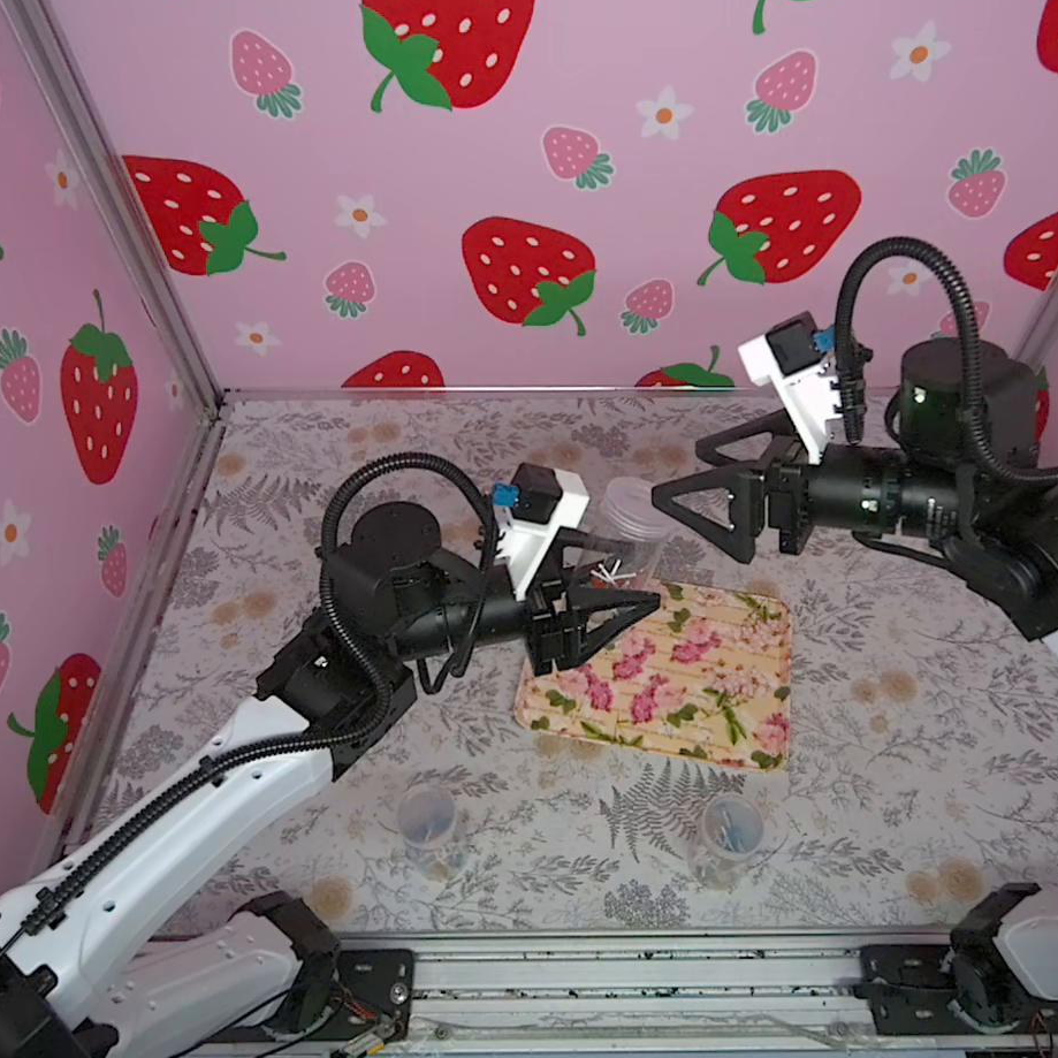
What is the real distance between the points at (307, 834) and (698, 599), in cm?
49.9
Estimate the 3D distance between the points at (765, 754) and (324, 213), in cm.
82.3
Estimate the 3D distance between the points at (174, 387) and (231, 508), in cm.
22.2
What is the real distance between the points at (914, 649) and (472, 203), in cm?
75.6
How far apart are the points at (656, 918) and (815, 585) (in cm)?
43.2
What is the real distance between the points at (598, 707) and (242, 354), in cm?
72.5
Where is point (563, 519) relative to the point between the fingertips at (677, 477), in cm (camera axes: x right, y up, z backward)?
-8.4, -2.9, 4.9
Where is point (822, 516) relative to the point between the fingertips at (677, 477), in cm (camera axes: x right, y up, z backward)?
8.7, -2.6, 6.5
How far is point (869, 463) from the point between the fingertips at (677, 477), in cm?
13.8
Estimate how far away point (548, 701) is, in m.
0.934
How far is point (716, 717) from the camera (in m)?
0.924
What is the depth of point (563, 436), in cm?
118.8
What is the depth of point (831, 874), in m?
0.824
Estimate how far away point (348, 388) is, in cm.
127.3
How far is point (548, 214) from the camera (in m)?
1.055
